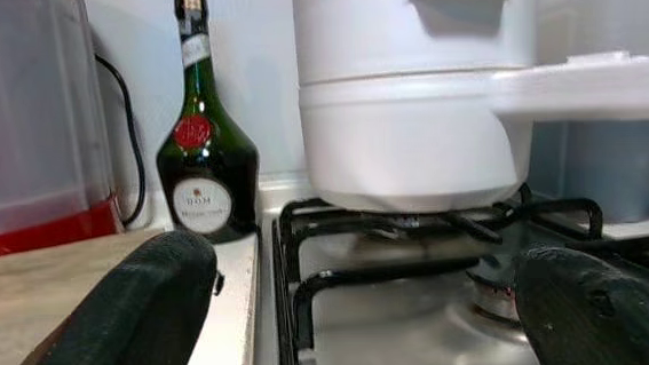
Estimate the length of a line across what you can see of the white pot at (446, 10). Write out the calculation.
Real size ≈ 16.7 cm
Edge pixels: (296, 23), (534, 3)
Apparent size = √((534 − 296)² + (23 − 3)²) = 239 px
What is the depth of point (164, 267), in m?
0.076
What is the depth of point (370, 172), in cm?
32.6
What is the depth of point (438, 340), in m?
0.223
